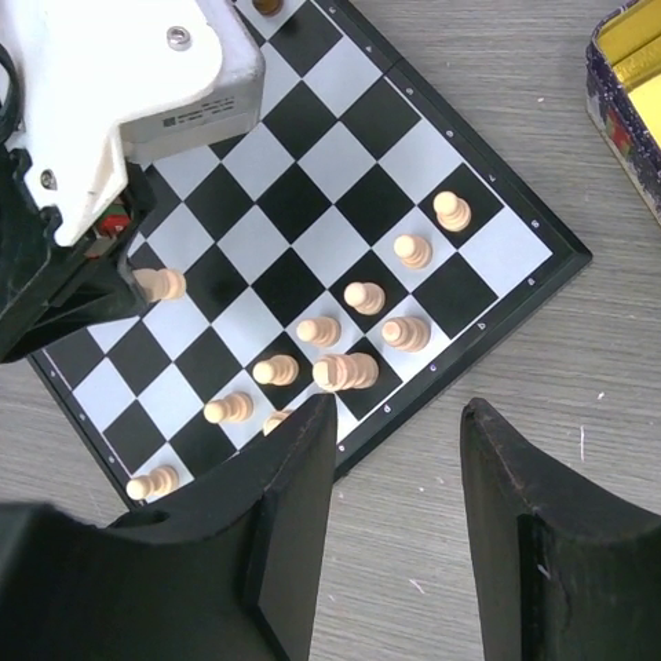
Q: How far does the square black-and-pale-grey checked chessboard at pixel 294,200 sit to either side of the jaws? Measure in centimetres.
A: Left by 6 cm.
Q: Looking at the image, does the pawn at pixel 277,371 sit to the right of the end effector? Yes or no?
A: No.
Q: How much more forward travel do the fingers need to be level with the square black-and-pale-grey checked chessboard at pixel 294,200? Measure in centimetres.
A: Around 18 cm.
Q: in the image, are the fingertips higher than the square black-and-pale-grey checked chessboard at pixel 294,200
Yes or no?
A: No.
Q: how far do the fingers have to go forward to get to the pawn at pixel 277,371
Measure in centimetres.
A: Around 9 cm.
